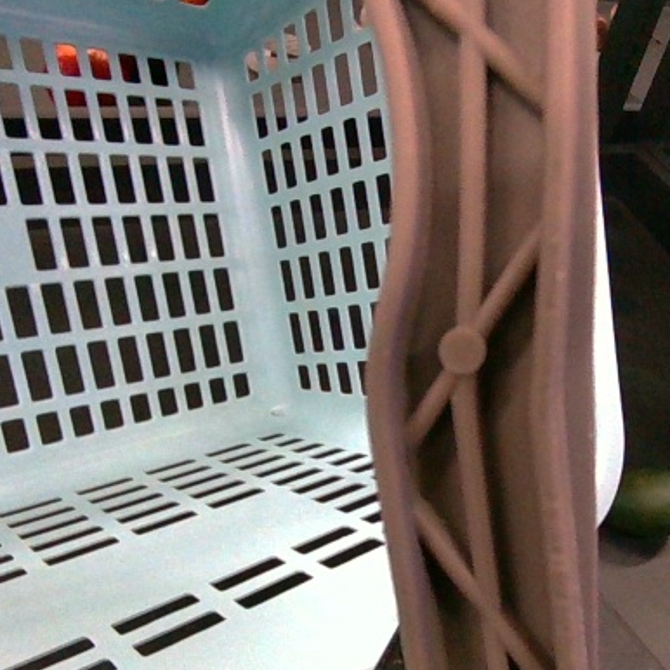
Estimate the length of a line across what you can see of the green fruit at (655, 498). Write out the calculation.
True span ~ 5.9 cm
Endpoints: (655, 469), (655, 537)
Apparent span = 537 - 469 = 68 px
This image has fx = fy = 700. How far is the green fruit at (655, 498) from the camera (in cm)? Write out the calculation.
Distance = focal length * true span / apparent span = 700 * 5.9 / 68 = 60.7 cm
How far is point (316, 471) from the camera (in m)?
0.316
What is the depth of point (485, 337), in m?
0.068
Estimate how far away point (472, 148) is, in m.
0.067
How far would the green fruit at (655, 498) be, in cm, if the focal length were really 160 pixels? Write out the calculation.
Distance = focal length * true span / apparent span = 160 * 5.9 / 68 = 13.9 cm
